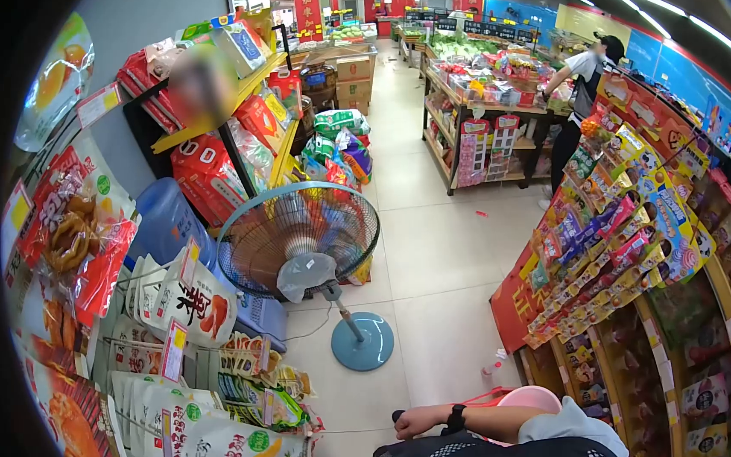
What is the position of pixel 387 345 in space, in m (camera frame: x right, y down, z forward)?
(0.120, 0.698, 1.456)

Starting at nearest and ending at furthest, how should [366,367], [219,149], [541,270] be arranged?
[541,270] < [219,149] < [366,367]

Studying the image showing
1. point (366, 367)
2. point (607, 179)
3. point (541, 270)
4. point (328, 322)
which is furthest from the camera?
point (328, 322)

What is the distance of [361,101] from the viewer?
10.722 ft

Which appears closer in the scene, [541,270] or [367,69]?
[541,270]

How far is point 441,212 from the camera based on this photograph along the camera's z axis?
2157mm

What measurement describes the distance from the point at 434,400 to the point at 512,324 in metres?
0.61

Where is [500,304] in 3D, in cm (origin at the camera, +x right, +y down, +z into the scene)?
(80.7, 45.8, 139.4)

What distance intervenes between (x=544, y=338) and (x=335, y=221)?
53.23 inches

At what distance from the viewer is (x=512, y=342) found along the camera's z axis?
1.27 metres

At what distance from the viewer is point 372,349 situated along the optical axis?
1.41 metres

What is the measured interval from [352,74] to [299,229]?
3065 millimetres

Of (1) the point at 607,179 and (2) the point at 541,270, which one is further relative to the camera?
(2) the point at 541,270

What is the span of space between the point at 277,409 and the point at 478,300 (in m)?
1.38

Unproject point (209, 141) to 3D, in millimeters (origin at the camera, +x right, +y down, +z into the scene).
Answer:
(-719, -391, 992)

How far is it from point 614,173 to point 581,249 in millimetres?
295

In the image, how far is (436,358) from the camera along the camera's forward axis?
51.98 inches

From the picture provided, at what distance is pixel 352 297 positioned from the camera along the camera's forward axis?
1652 mm

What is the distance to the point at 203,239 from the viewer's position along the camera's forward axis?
838mm

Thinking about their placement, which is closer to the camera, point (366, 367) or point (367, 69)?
point (366, 367)

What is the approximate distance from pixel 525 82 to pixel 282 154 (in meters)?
1.94

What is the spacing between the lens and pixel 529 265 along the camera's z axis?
104.2cm

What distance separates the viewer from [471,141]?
177.6 centimetres
